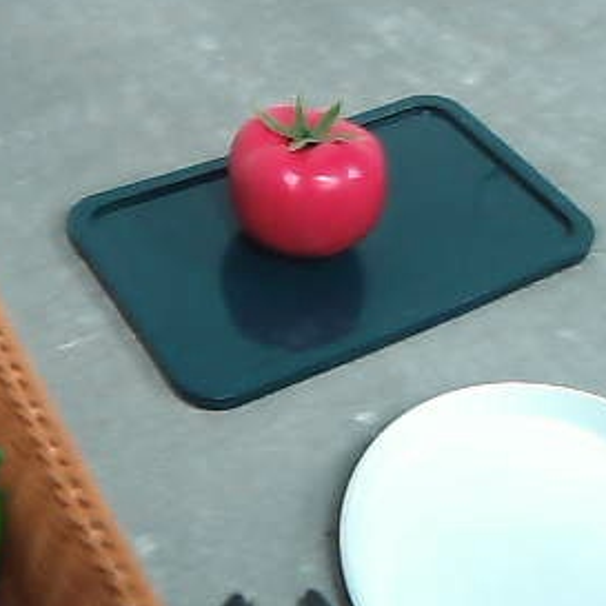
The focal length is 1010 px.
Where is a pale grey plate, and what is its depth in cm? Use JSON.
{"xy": [569, 580], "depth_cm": 43.1}
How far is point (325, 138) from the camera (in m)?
0.511
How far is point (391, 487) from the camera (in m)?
0.450
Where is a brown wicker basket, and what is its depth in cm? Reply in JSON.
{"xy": [61, 493], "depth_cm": 36.8}
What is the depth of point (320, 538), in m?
0.438
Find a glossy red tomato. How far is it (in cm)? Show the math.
Pixel: (305, 183)
Opposite edges: (229, 178), (387, 178)
Size in the image = 387 - 229 = 158 px
True size ~ 8.1 cm
Distance from the camera = focal length * true size / size in the image = 1010 * 8.1 / 158 = 51.8 cm
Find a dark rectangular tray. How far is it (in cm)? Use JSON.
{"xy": [482, 225], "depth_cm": 57.8}
